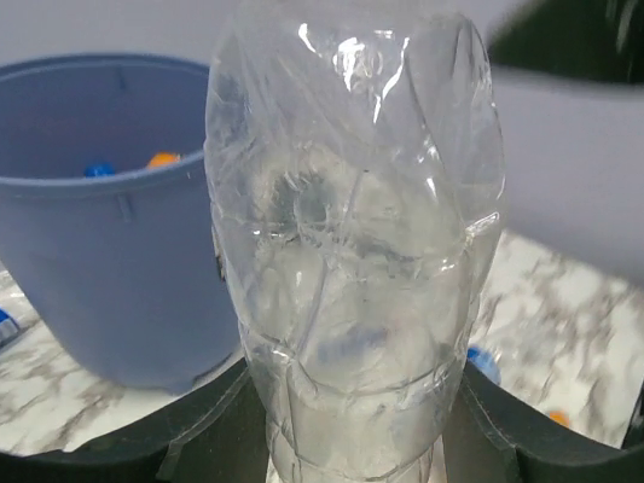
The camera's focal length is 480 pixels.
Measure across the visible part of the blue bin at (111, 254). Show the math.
True span ≈ 31.7 cm
Edges: (86, 55), (124, 384)
Span in the image = √((124 − 86)² + (384 − 55)²) = 331 px
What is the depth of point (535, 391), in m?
0.553
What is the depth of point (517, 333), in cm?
61.6
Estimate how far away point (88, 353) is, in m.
0.435
